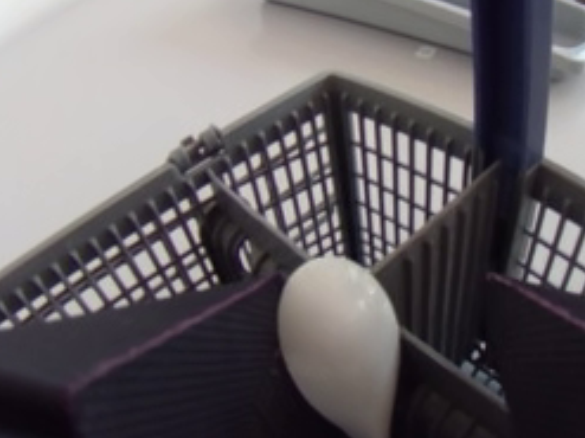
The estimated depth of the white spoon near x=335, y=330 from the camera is 10.7 centimeters.
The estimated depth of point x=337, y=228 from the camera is 24.1 centimeters.
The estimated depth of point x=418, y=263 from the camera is 13.7 centimeters.
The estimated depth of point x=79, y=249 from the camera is 15.8 centimeters.
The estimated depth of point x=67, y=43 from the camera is 54.0 centimeters.
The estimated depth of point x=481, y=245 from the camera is 15.9 centimeters.
